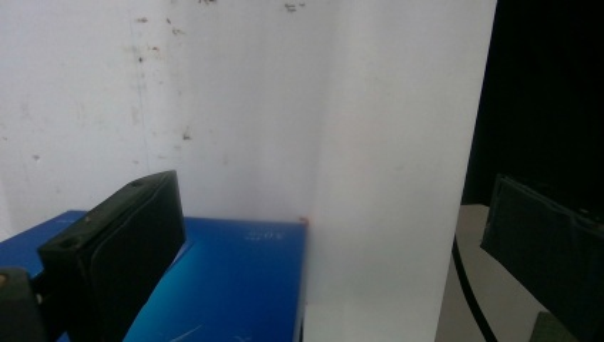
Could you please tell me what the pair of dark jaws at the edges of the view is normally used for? They are normally used for gripping and holding objects.
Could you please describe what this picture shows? Two dark gripper fingers reach in from the sides in front of a smudged white surface, with a flat, glossy blue object at the lower left and a very dark area at the upper right.
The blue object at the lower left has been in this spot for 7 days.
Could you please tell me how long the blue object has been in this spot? 7 days
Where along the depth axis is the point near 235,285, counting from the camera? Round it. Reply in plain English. The distance from the camera to the point near 235,285 is 21 cm.
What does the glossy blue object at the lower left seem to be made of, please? It seems to be made of glossy printed card or paper, though it could be plastic.
